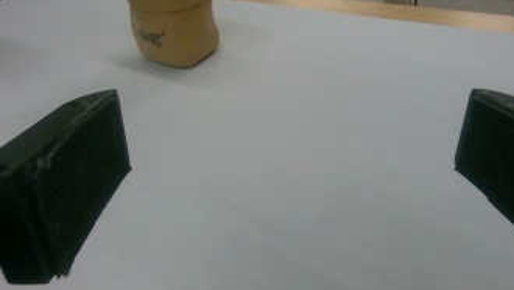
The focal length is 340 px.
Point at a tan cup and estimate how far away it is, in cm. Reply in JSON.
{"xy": [172, 17], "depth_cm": 29.9}
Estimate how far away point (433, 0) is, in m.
1.863
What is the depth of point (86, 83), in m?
0.325
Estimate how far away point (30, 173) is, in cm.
5.8
